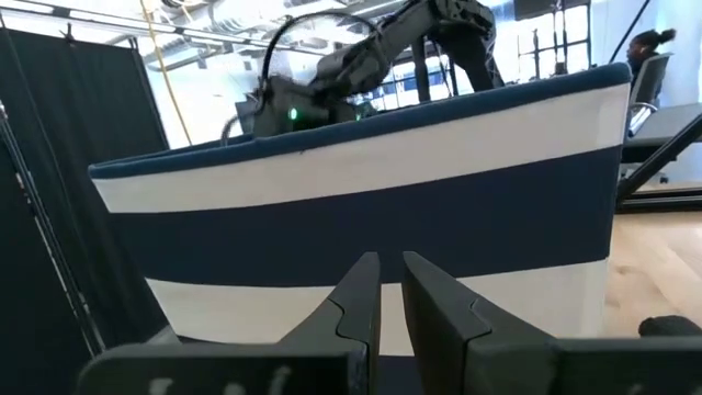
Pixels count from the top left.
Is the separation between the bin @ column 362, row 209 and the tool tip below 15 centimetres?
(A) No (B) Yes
(B)
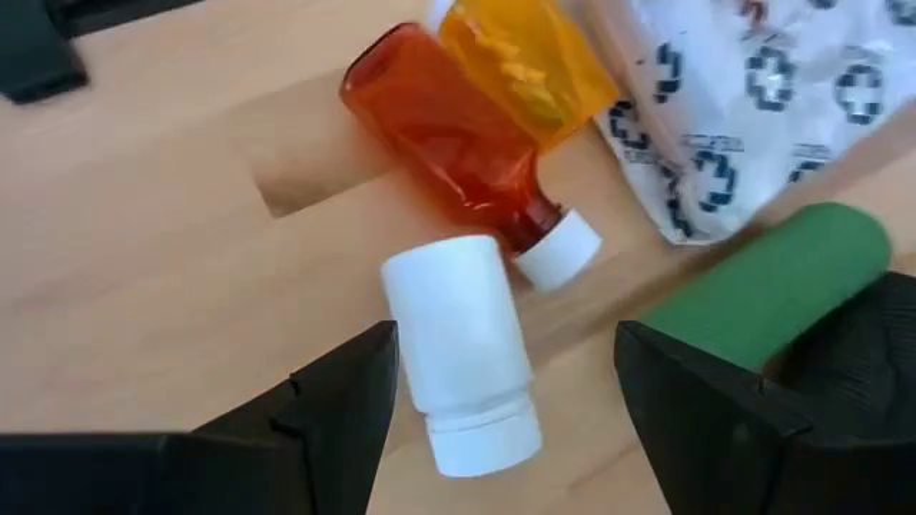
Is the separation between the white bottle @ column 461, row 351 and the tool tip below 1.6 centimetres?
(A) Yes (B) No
(B)
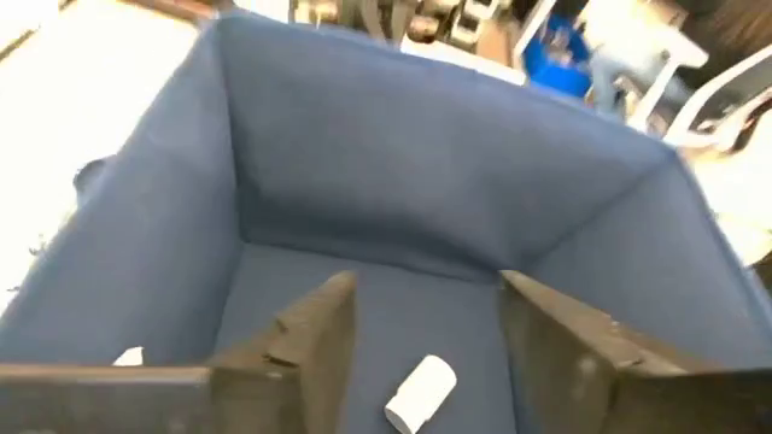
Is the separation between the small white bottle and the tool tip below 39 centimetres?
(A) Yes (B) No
(A)
